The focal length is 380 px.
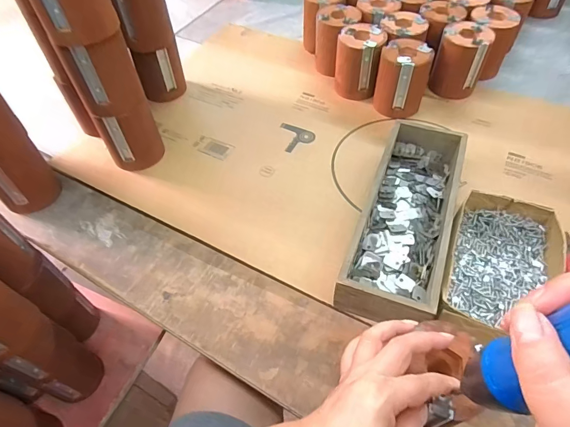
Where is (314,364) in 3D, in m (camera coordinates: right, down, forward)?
(0.033, 0.165, 0.416)

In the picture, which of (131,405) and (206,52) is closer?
(131,405)

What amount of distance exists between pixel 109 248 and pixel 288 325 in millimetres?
265

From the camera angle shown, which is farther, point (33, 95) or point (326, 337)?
point (33, 95)

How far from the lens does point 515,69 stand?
0.720 m

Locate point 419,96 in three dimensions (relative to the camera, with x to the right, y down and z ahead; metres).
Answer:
(0.222, -0.193, 0.628)

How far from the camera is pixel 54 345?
1.710 ft

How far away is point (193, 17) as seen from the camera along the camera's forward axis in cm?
88.4

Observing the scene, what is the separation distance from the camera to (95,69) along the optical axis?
45.7 centimetres

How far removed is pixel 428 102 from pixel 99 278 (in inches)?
23.39

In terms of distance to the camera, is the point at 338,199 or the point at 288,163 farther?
the point at 288,163

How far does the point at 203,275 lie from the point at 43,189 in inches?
10.98

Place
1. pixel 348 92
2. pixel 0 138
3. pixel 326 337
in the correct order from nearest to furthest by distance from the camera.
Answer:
pixel 326 337 < pixel 0 138 < pixel 348 92

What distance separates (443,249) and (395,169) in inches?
6.75

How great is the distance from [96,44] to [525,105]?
67.0 centimetres

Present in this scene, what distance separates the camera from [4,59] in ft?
2.668

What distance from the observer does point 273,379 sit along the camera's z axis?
1.333ft

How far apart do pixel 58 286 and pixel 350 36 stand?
0.598 meters

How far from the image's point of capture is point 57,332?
52.1 centimetres

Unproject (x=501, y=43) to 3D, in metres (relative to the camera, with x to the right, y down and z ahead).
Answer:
(0.370, -0.292, 0.651)

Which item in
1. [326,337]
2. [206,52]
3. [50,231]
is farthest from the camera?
[206,52]

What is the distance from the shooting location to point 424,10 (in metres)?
0.663

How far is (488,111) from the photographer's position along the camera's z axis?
2.132 ft
